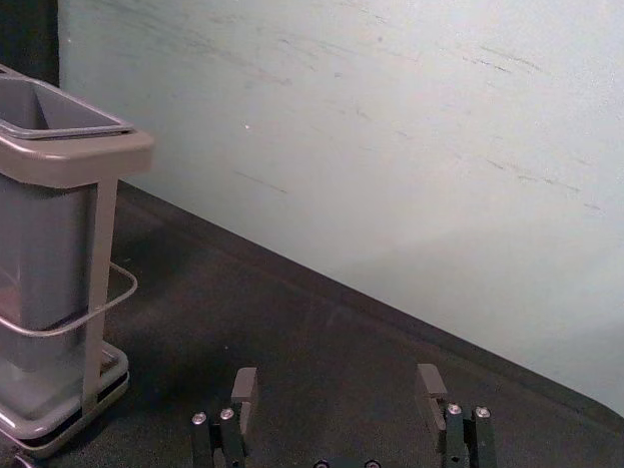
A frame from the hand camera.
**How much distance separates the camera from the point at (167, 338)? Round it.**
29 centimetres

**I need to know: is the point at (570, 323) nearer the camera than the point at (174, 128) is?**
yes

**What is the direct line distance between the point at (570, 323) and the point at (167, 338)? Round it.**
67 centimetres

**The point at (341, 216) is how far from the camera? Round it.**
73 centimetres

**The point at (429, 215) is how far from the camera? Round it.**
68 centimetres

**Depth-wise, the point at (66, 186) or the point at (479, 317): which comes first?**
the point at (66, 186)

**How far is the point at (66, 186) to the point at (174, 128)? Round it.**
68 centimetres

